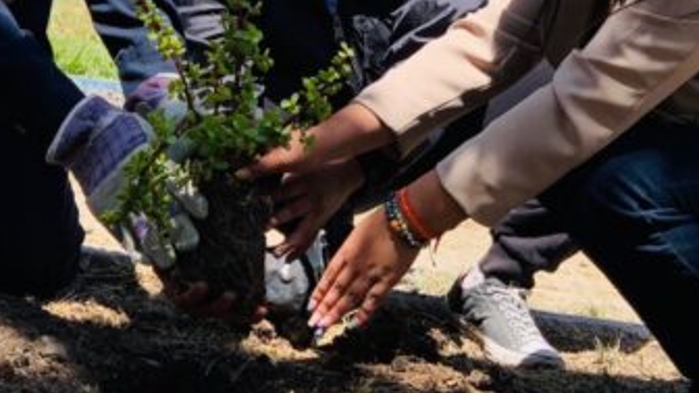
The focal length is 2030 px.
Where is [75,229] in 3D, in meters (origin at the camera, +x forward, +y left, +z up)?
(4.48, 0.60, -0.07)

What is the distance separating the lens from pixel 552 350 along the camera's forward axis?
4.42 metres

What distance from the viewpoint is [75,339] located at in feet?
13.3

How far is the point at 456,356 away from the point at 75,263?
0.87 m

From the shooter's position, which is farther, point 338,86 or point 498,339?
point 498,339

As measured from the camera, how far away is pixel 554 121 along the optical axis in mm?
3316

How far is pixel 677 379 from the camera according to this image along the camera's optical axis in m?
4.37

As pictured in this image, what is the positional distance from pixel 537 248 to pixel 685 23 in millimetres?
1339

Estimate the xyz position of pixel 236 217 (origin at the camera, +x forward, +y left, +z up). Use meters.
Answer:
(3.62, 0.20, -0.04)

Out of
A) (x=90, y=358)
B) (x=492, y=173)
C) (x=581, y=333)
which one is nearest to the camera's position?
(x=492, y=173)

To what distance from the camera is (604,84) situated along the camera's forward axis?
10.8 feet

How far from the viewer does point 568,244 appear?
14.9 ft

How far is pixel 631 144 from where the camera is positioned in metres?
3.51

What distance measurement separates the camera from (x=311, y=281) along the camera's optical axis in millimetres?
4412

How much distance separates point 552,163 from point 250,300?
71cm

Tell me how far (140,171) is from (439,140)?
1051 mm

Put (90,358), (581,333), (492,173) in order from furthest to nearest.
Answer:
(581,333)
(90,358)
(492,173)

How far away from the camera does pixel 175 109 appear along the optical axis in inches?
147

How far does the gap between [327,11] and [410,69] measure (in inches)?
30.7

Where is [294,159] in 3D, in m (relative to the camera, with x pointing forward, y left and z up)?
(3.58, 0.10, 0.07)

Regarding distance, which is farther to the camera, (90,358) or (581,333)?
(581,333)

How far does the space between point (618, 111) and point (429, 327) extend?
1298mm

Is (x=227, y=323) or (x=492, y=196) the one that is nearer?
(x=492, y=196)
